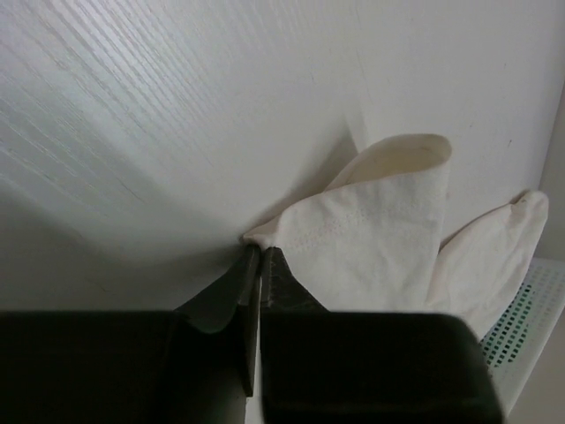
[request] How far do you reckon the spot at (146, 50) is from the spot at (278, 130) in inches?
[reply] Looks like 2.2 in.
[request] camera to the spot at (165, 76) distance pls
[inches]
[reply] The spot at (165, 76) sits about 3.8 in away.
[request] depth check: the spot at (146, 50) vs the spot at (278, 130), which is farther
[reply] The spot at (278, 130) lies farther out.
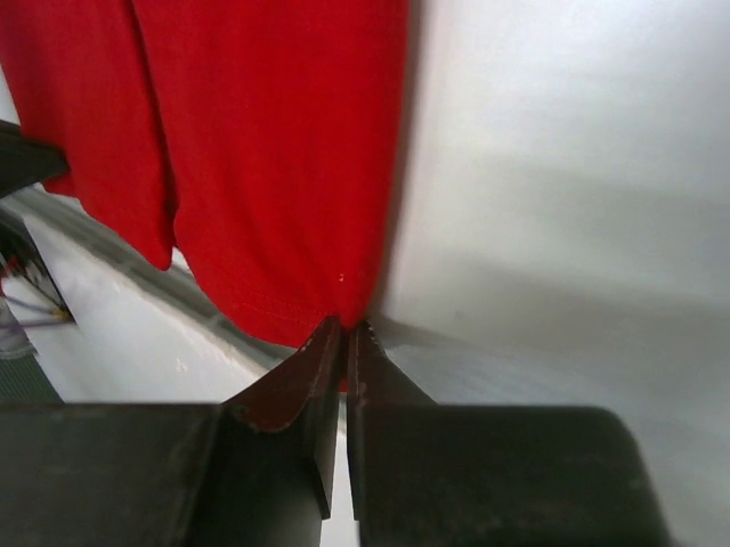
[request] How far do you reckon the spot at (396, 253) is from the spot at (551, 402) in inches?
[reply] Looks like 2.2 in.
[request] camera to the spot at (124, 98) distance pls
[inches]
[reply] The spot at (124, 98) sits about 6.8 in away.
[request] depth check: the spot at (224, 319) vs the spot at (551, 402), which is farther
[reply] The spot at (224, 319) lies farther out.
